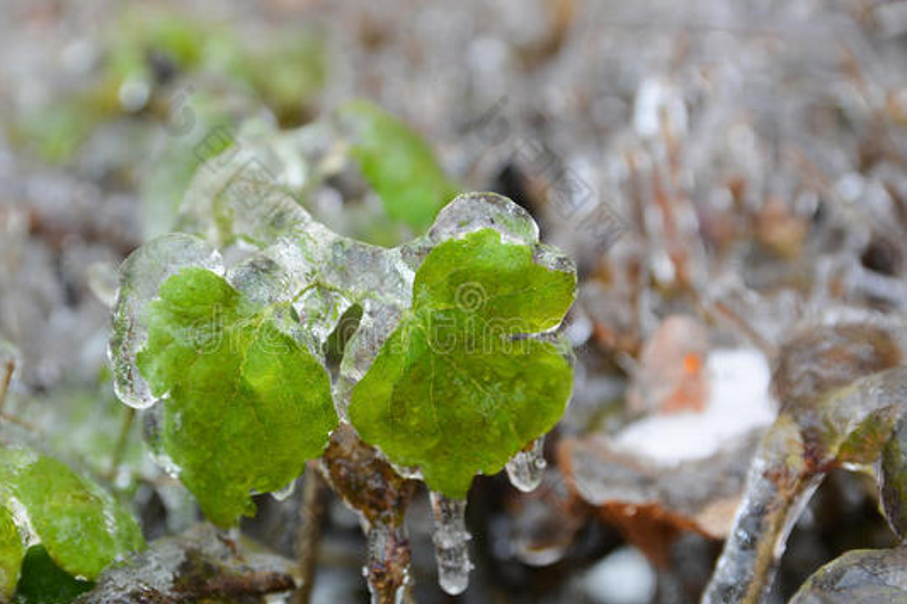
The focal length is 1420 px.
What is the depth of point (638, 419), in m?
0.193
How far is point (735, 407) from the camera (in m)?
0.186
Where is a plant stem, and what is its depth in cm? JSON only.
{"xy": [0, 398], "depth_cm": 16.4}
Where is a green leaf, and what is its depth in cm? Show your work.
Pixel: (468, 363)
Endpoints: (417, 465), (526, 247)
Apparent size = sqrt((526 - 417)^2 + (465 - 247)^2) = 244 px
Physical size ≈ 2.5 cm
Depth = focal length * physical size / apparent size = 1420 * 2.5 / 244 = 14.5 cm
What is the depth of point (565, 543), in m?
0.192
